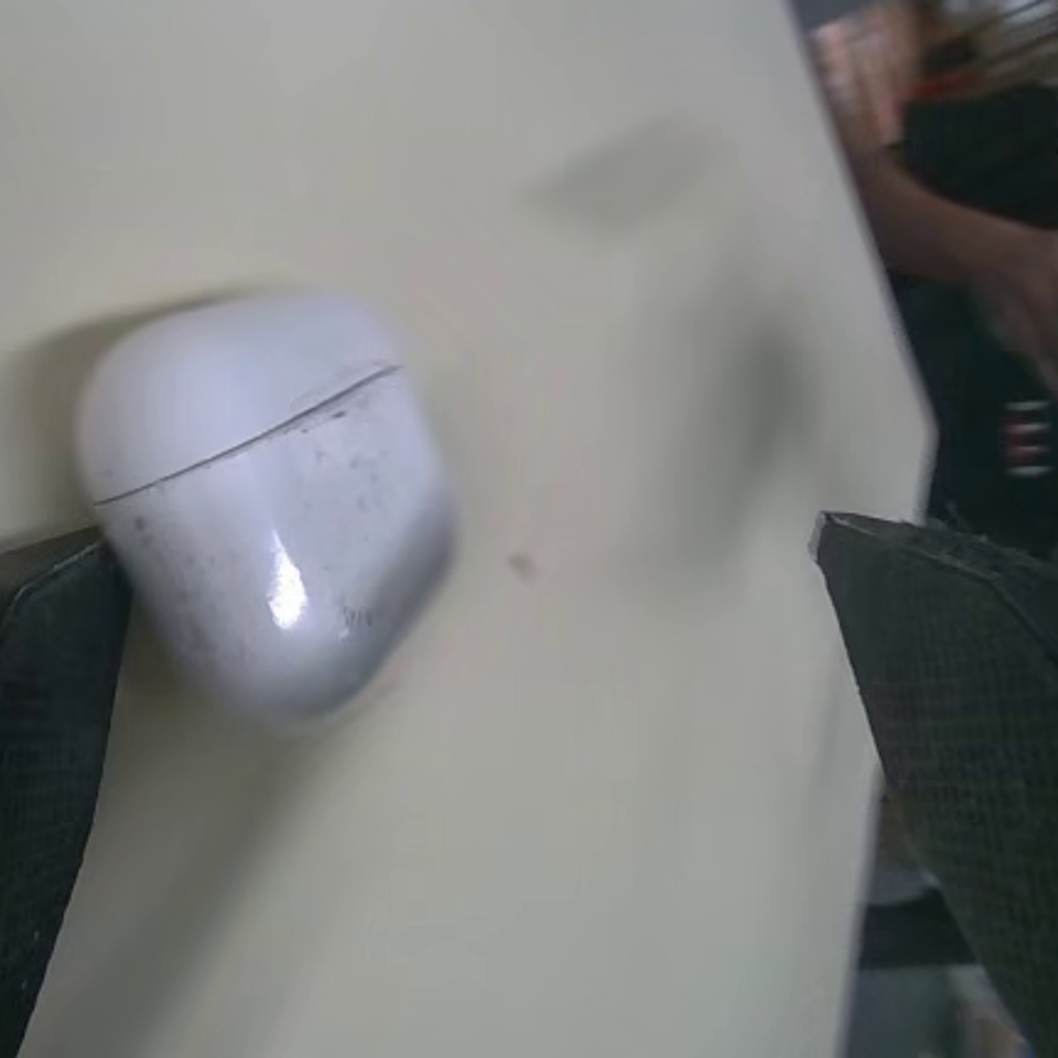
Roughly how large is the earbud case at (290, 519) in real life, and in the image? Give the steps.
True size ≈ 4.1 cm
Edges: (187, 312), (370, 679)
Apparent size = sqrt((370 - 187)^2 + (679 - 312)^2) = 410 px
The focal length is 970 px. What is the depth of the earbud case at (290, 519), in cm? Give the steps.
Depth = focal length * true size / apparent size = 970 * 4.1 / 410 = 9.7 cm
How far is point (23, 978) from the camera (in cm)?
6.9
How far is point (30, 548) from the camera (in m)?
0.091
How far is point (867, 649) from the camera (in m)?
0.093
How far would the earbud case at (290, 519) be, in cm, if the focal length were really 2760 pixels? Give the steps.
Depth = focal length * true size / apparent size = 2760 * 4.1 / 410 = 27.6 cm
